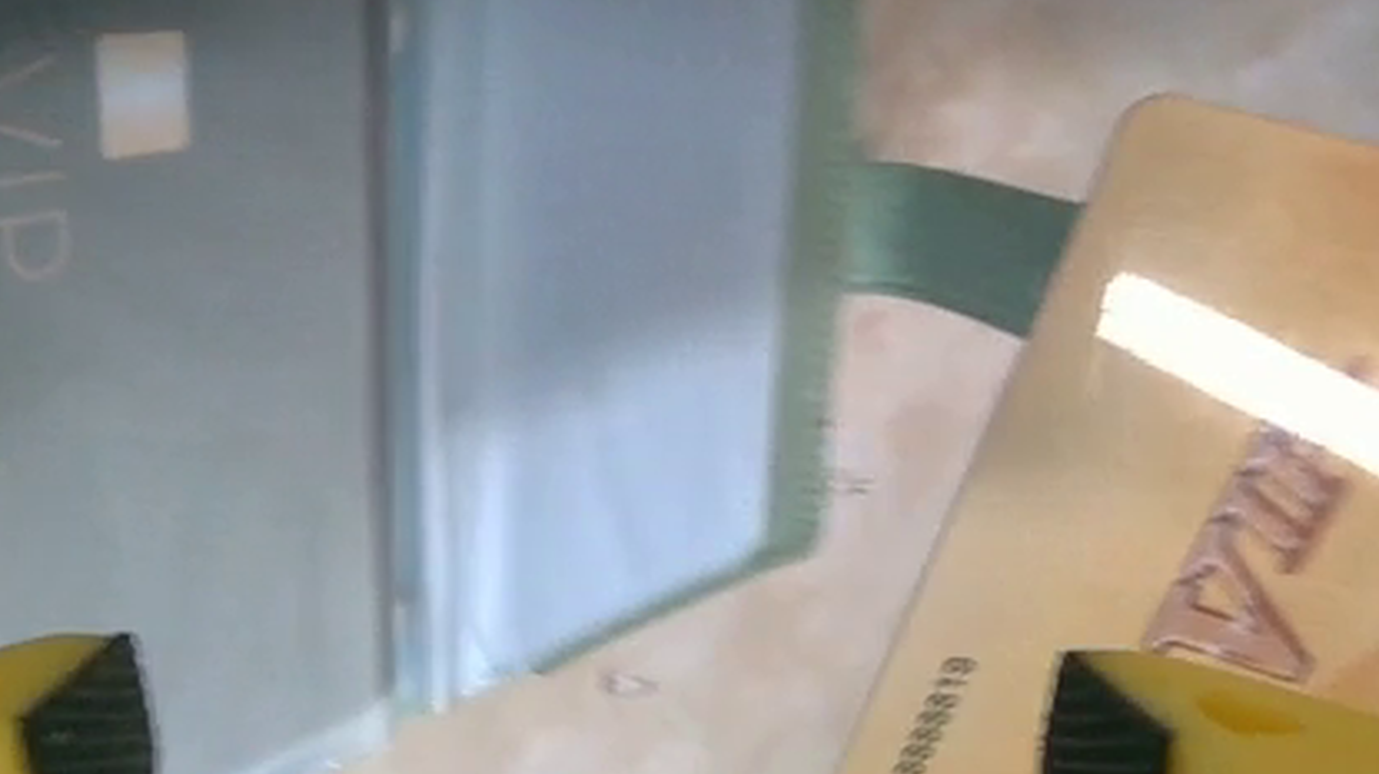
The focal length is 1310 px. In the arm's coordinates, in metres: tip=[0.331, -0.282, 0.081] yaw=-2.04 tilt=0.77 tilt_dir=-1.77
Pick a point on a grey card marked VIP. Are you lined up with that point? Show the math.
Grey card marked VIP: pixel (94, 337)
Spot straight below the gripper: (213, 450)
Gap right in the image ≈ -0.011 m
Gap up in the image ≈ 0.015 m
Image right, in the arm's axes = (cos(yaw), sin(yaw)) = (cos(-2.04), sin(-2.04)) = (-0.452, -0.892)
Image up, in the arm's axes = (-sin(yaw), cos(yaw)) = (0.892, -0.452)
Move = gap right * image right + gap up * image up = -0.011 * (-0.452, -0.892) + 0.015 * (0.892, -0.452) = (0.018, 0.003) m
Target = tip + move = (0.331, -0.282) + (0.018, 0.003) = (0.349, -0.279) m
Distance to move = sqrt(0.018^2 + 0.003^2) = 0.018 m
Lined up (within 0.02 m)? 0.018 < 0.02, so yes
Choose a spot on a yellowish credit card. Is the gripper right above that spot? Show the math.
Yellowish credit card: pixel (1257, 470)
Spot straight below the gripper: (213, 450)
Gap right in the image ≈ 0.058 m
Gap up in the image ≈ 0.008 m
Image right, in the arm's axes = (cos(yaw), sin(yaw)) = (cos(-2.04), sin(-2.04)) = (-0.452, -0.892)
Image up, in the arm's axes = (-sin(yaw), cos(yaw)) = (0.892, -0.452)
Move = gap right * image right + gap up * image up = 0.058 * (-0.452, -0.892) + 0.008 * (0.892, -0.452) = (-0.019, -0.055) m
Target = tip + move = (0.331, -0.282) + (-0.019, -0.055) = (0.312, -0.337) m
Distance to move = sqrt((-0.019)^2 + (-0.055)^2) = 0.058 m
Lined up (within 0.02 m)? 0.058 >= 0.02, so no
